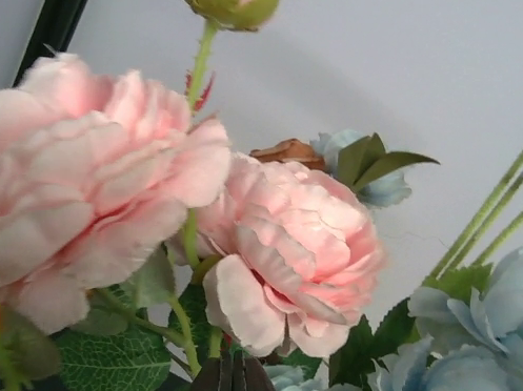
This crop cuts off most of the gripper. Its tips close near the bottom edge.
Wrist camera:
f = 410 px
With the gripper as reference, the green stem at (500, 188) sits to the right.
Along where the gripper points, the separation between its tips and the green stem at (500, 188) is 119 millimeters.
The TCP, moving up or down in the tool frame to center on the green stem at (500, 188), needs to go 6 millimeters up.
